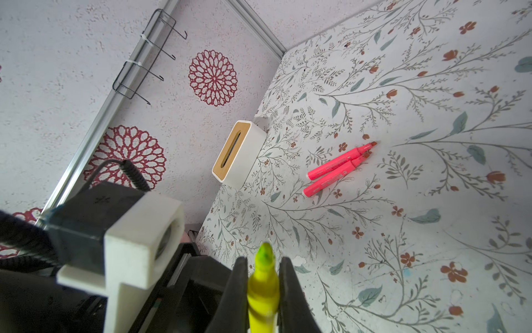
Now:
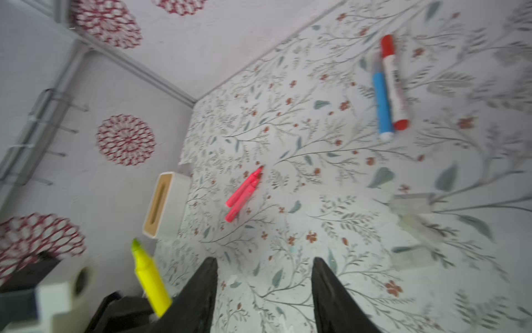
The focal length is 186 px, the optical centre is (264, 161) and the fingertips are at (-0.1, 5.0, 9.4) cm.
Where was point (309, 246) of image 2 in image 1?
[445, 284]
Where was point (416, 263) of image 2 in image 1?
out of view
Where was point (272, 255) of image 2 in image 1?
[367, 263]
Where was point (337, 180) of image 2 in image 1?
out of view
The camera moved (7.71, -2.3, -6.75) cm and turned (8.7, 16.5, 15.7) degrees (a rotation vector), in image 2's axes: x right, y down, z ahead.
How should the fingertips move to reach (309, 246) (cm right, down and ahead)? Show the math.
Same point in image 1: (445, 284)
Lens distortion: small
Corrected for the turn = (445, 284) rotated by (-8.7, -16.5, -15.7) degrees = (396, 253)
Disparity in x = 396 - 309 = 87 px
Pixels from centre = 396 - 264 = 132 px
Depth = (focal length × move right - pixels from centre × move ahead) / disparity = (186 × 7.71 - 132 × (-6.75)) / 87 = (1434.06 - (-891)) / 87 = 2325.06 / 87 = 26.7 cm
Right of the camera ≈ 6.5 cm
Down from the camera ≈ 11.4 cm
From the fingertips = (right, down, depth) - fingertips = (6.5, 11.4, 26.7) - (-0.1, 5.0, 9.4) = (6.6, 6.4, 17.3) cm
Would the fingertips close on that exact spot? no
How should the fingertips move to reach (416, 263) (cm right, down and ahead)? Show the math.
Same point in image 1: out of view, so can't triangulate
Depth by eye ≈ 19.2 cm
Right of the camera ≈ 15.7 cm
Down from the camera ≈ 9.9 cm
From the fingertips = (right, down, depth) - fingertips = (15.7, 9.9, 19.2) - (-0.1, 5.0, 9.4) = (15.8, 4.9, 9.8) cm
Would the fingertips close on that exact spot? no
